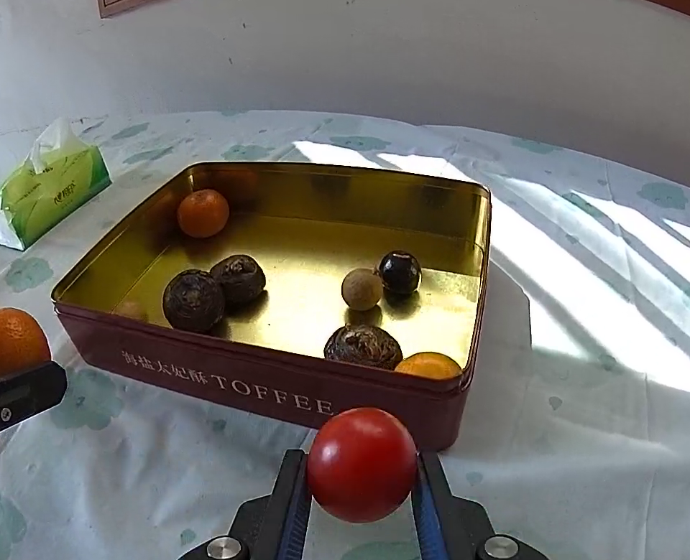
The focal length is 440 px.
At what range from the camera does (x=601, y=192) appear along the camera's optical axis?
0.394 m

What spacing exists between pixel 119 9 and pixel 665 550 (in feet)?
3.554

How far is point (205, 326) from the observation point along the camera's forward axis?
0.818 feet

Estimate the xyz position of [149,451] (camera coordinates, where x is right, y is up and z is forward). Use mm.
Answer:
(-99, -83, 194)

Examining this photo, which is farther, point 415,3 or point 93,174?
point 415,3

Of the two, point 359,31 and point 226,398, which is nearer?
point 226,398

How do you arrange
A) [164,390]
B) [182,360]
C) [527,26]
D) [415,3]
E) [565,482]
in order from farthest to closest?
[415,3]
[527,26]
[164,390]
[182,360]
[565,482]

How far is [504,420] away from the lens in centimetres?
19.9

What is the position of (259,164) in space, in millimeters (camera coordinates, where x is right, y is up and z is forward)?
(-66, 91, 331)

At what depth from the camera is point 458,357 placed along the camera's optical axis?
0.233 m

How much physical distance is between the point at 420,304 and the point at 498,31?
1.558ft

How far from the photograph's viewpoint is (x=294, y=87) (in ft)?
2.307

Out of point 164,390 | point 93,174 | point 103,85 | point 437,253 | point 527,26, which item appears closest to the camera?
point 164,390

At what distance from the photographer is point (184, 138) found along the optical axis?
554 mm

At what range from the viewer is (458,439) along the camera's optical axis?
0.192m

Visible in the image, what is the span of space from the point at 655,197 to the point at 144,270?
0.497 metres

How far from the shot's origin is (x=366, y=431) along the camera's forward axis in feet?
0.336

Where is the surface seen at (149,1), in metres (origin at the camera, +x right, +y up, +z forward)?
(-0.375, 0.559, 0.676)

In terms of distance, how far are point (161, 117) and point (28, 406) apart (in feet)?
2.088

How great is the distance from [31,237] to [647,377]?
53.5 cm

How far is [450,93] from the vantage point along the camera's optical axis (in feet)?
1.984

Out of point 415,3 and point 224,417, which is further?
point 415,3

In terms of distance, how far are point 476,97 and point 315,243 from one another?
419 mm
